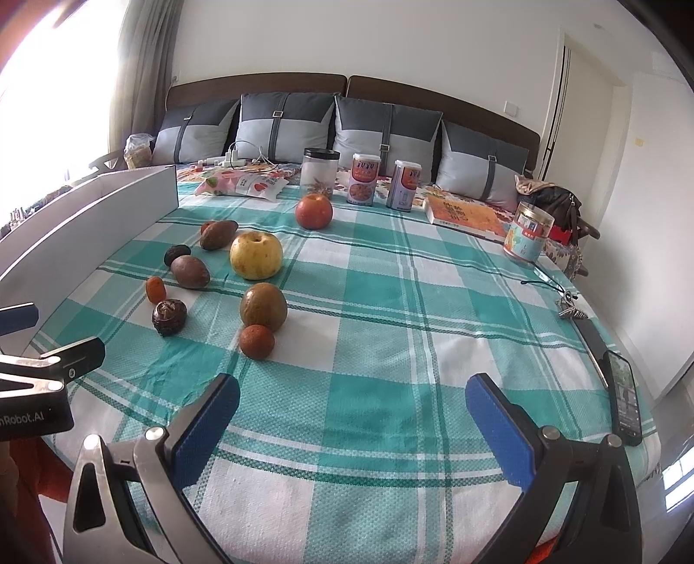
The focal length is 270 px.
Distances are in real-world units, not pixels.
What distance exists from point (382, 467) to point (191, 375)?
0.175 m

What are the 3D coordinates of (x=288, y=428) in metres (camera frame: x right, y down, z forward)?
(-0.048, 0.098, 0.182)

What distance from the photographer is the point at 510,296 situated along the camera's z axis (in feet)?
1.244

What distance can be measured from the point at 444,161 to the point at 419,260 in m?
1.151

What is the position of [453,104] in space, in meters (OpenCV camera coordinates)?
(0.592, -1.131, 1.172)

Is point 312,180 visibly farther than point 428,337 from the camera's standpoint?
Yes

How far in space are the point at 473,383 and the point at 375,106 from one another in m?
1.483

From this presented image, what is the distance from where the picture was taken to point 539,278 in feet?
1.523

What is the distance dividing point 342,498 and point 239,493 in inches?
2.78

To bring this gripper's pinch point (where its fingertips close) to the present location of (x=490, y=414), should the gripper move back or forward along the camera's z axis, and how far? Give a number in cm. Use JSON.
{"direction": "back", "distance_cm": 4.5}

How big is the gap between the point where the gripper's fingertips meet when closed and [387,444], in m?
0.096

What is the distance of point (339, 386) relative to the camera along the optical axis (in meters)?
0.221

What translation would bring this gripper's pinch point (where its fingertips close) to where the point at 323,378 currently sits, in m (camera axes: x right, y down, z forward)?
(-0.025, 0.033, 0.096)

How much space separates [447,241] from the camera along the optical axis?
516 mm

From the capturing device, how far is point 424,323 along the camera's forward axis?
0.996 feet

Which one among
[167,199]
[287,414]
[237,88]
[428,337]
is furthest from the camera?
[237,88]

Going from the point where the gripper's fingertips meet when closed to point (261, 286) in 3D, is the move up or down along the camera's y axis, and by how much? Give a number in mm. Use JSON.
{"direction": "up", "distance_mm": 48}

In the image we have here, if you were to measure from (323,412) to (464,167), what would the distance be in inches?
56.42

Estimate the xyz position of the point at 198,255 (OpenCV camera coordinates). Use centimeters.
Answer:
(-22.6, -6.4, 34.7)

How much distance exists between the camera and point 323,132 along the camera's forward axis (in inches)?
48.06

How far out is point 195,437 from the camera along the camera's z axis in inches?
2.63

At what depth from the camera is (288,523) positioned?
0.403 feet

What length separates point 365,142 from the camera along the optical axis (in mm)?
1196

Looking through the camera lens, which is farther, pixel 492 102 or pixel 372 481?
pixel 492 102

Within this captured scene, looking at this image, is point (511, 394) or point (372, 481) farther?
point (511, 394)

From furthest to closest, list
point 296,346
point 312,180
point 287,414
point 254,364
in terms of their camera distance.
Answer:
1. point 312,180
2. point 296,346
3. point 254,364
4. point 287,414

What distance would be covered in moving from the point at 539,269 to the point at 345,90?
4.613ft
